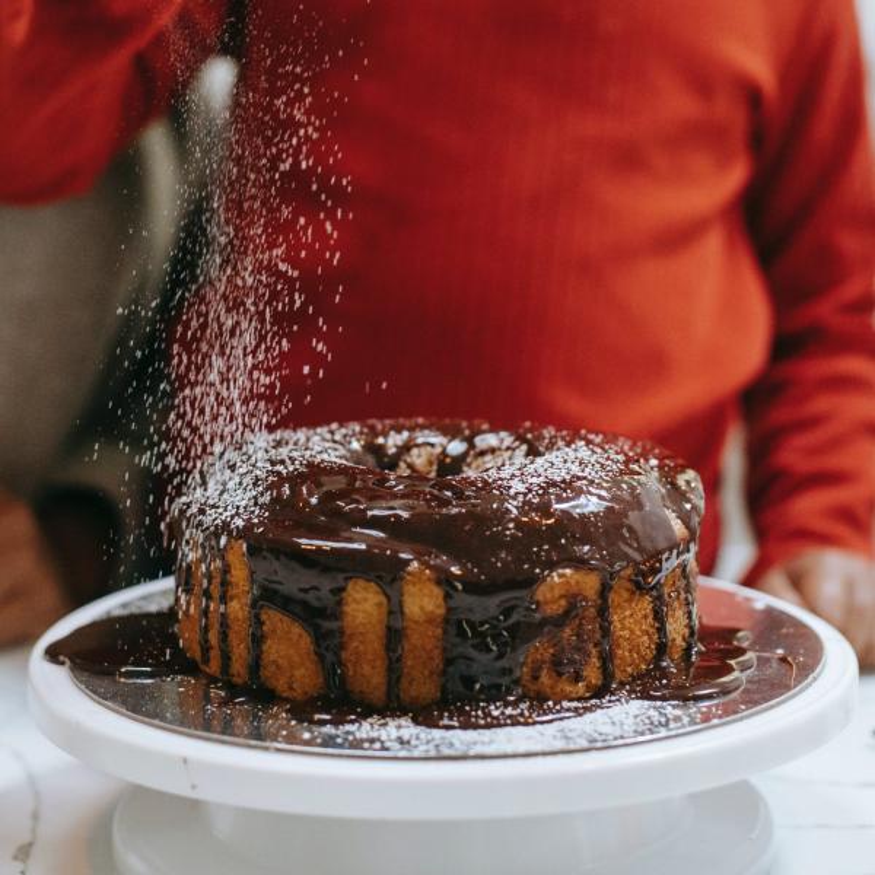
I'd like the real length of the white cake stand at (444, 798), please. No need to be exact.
Approximately 0.26 metres.
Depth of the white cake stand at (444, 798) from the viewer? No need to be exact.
That's 0.52 metres.
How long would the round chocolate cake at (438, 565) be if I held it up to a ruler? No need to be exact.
It's 0.18 metres long.
